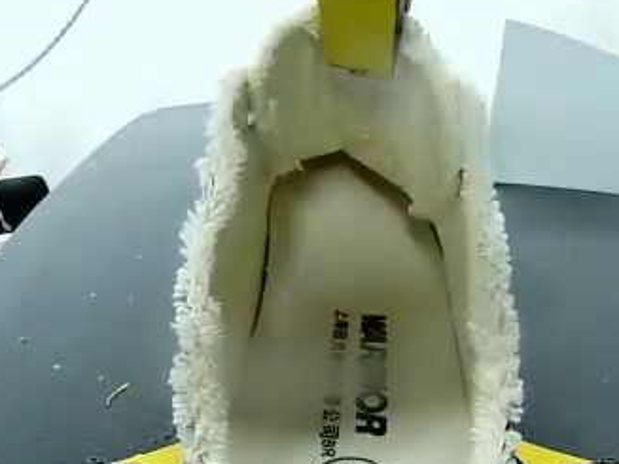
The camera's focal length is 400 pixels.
nearer the camera? point (237, 313) or point (131, 339)
Answer:
Point (237, 313).
nearer the camera? point (336, 410) or point (146, 93)
Answer:
Point (336, 410).
nearer the camera? point (407, 356) or point (315, 279)
Answer:
Point (407, 356).
Can you estimate how far point (237, 313) is from point (336, 410)?
Answer:
1.5 inches.
What's the camera depth reading for point (80, 430)?
Answer:
4.5 inches.
distance point (146, 93) and point (131, 339)
Answer:
47.9 inches.
How long would a straight line from point (315, 279) to point (80, 430) be?
Answer:
4.1 inches.
